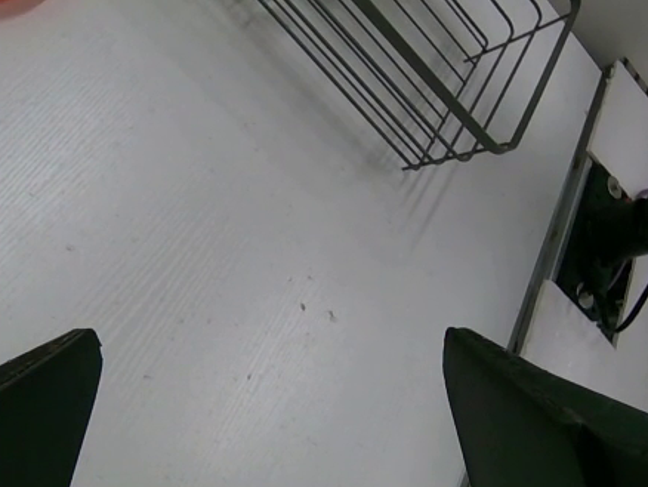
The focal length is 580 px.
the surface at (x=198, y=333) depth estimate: 384 millimetres
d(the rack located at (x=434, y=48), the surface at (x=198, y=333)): 389 millimetres
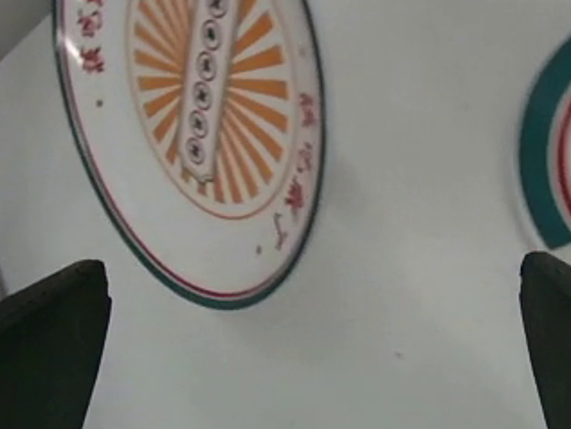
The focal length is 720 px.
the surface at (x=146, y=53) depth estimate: 303 millimetres
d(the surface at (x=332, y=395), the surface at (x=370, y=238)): 93 millimetres
